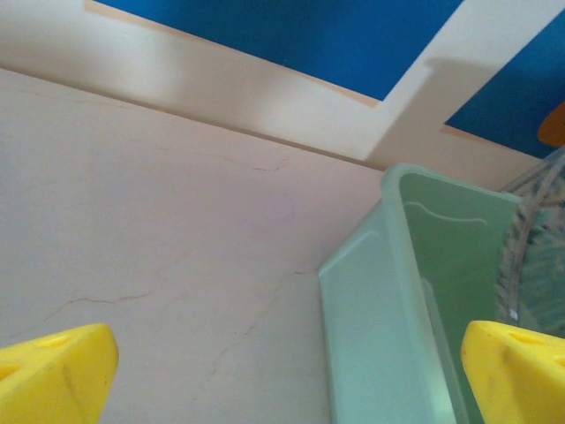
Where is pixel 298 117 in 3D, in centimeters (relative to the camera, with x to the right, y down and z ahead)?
(2.5, -14.8, 54.9)

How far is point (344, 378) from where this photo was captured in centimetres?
36.1

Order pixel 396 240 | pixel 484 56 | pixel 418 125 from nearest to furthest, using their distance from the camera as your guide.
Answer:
pixel 396 240 → pixel 484 56 → pixel 418 125

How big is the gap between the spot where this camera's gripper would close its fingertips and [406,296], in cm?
19.7

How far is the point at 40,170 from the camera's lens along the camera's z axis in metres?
0.393

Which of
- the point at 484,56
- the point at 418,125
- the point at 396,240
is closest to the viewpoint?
the point at 396,240

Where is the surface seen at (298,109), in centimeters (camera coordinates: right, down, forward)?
(2.4, -15.7, 53.4)

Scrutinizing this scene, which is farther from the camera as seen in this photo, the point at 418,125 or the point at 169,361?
the point at 418,125

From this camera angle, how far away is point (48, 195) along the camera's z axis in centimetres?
38.2

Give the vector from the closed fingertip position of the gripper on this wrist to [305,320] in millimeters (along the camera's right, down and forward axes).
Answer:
(25, 99, 332)

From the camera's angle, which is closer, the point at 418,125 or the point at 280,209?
the point at 280,209

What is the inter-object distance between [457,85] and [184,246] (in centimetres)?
45.1

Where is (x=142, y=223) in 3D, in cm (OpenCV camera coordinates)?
(-16.6, 1.4, 40.9)

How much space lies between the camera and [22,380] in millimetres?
64

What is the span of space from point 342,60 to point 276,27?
3.93 inches

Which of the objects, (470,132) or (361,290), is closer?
(361,290)

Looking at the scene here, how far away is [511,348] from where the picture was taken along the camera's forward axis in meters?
0.075

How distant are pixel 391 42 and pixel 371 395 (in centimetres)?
41.5

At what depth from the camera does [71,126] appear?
1.440 ft

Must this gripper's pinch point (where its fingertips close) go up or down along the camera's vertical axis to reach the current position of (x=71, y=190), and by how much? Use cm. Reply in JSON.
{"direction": "up", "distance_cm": 5.9}

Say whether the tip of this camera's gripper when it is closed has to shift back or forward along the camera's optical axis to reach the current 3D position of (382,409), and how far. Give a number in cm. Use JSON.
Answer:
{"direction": "forward", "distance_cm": 19.9}

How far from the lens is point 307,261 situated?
47.4 cm

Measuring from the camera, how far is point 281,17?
416mm

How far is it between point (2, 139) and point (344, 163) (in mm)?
486

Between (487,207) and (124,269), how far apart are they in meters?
0.419

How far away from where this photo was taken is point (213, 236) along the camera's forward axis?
1.434 ft

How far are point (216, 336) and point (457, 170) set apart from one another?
560 millimetres
